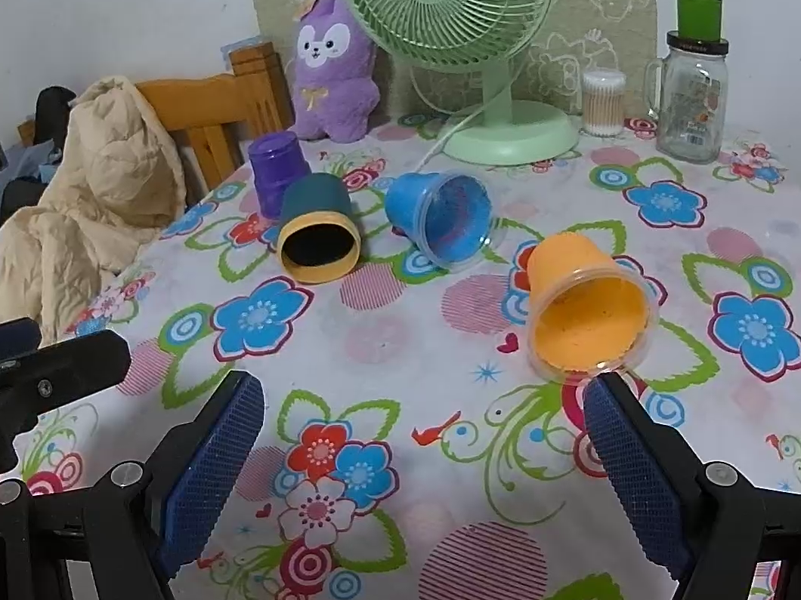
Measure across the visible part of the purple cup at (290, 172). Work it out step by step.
Physical size ≈ 5.8 cm
Edges: (254, 181), (310, 168)
Size in pixels = √((310 − 254)² + (181 − 168)²) = 57 px
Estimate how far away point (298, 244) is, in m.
0.39
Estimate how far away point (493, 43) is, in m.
0.41
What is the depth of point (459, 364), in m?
0.28
